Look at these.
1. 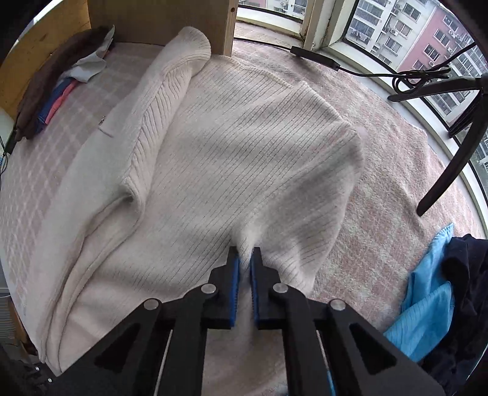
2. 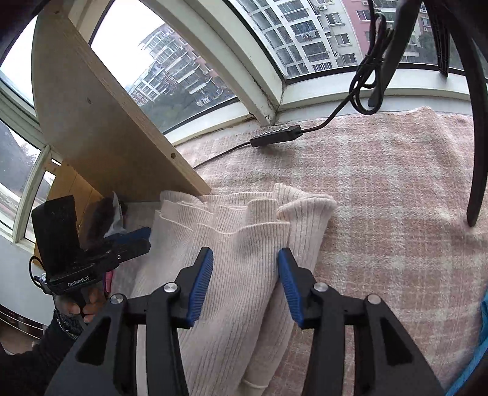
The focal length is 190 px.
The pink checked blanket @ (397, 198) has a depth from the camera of 4.7 inches.
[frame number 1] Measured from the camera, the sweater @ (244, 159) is 6.1 inches away.
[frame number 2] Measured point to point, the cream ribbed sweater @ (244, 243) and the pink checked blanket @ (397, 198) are 5.4 inches apart.
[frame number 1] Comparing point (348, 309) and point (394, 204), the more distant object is point (394, 204).
